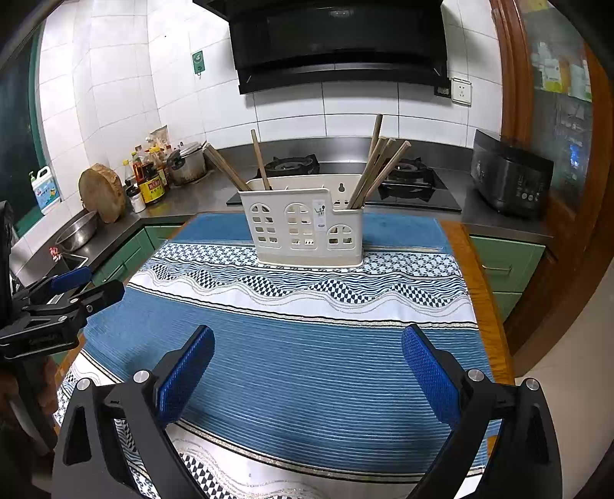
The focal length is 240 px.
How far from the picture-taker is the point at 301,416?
0.21 m

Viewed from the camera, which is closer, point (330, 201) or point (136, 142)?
point (330, 201)

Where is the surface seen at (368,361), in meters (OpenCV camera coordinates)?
(0.074, 0.119, 0.257)

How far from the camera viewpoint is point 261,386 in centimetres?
24.7

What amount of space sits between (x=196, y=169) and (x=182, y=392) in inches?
47.47

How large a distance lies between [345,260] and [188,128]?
48.31 inches

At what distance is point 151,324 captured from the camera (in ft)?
1.09

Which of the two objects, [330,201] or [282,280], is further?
[282,280]

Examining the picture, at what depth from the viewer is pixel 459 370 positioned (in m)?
0.06

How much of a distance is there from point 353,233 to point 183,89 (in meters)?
1.28

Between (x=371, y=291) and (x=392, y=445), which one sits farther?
(x=371, y=291)

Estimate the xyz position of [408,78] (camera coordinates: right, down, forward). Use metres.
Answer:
(0.398, -0.715, 0.651)

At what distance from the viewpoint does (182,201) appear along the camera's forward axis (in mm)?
864

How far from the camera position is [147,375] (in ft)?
0.21

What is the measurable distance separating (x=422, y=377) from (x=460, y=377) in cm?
2.1

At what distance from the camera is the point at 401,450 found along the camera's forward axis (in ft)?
0.55

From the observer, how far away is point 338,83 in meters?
0.79
